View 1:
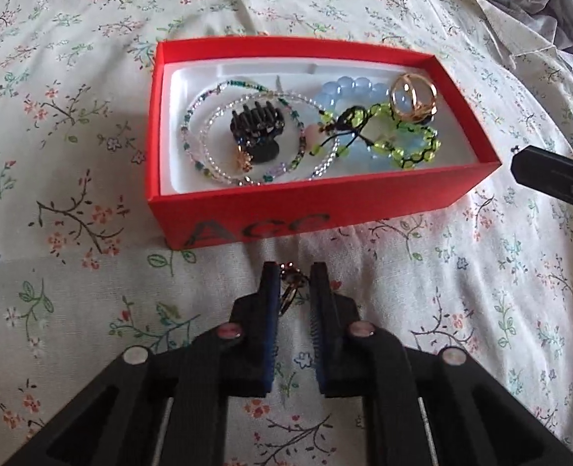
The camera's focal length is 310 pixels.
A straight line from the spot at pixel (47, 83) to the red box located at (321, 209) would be 21.5 centimeters long.
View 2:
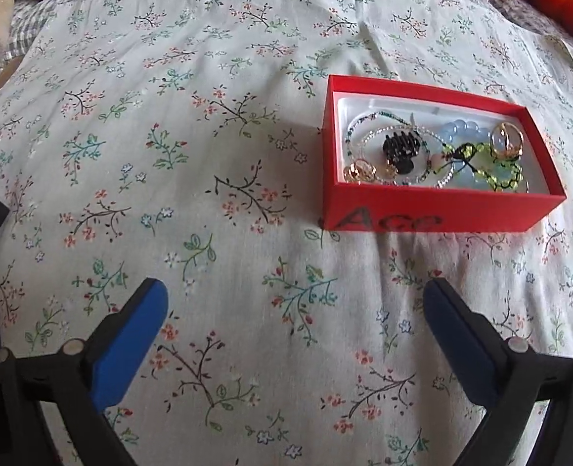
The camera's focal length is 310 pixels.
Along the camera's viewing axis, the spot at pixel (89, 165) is 20.9 centimeters out.
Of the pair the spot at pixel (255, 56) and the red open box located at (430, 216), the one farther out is the spot at pixel (255, 56).
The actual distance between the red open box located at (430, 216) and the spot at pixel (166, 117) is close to 21.9 centimeters.
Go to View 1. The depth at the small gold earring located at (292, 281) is 15.0 centimeters.
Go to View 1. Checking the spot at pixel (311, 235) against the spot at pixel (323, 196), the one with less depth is the spot at pixel (323, 196).
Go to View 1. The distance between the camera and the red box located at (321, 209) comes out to 13.3 centimeters.
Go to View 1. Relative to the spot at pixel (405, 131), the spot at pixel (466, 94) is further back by 11.1 centimeters.
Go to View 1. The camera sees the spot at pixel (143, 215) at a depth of 14.6 centimeters.
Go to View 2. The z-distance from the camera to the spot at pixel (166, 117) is 23.2 centimeters.
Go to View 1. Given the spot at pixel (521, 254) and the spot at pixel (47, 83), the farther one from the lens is the spot at pixel (521, 254).
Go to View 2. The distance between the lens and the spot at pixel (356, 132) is 19.3 centimeters.
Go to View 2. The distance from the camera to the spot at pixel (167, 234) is 18.8 centimeters.
